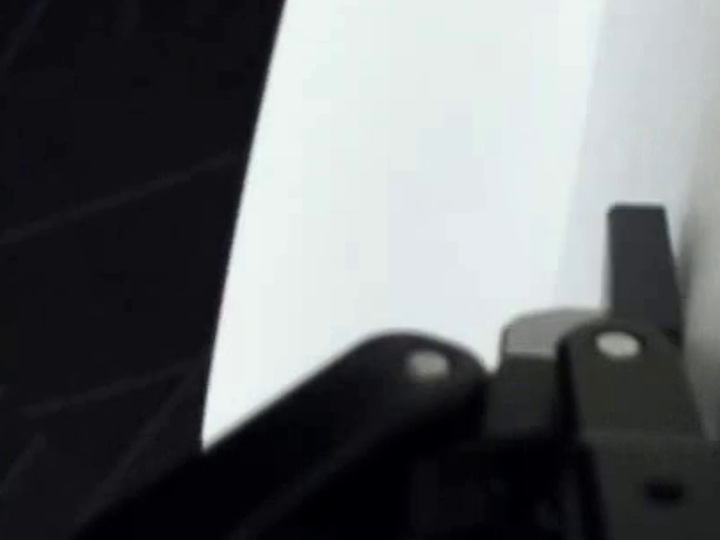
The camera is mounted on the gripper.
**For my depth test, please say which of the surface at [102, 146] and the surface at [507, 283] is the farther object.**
the surface at [102, 146]

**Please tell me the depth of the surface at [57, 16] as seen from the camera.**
~1101 millimeters

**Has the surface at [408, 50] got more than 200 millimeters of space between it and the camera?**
yes

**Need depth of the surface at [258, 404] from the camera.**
~271 millimeters

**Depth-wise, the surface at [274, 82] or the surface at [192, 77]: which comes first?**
the surface at [274, 82]

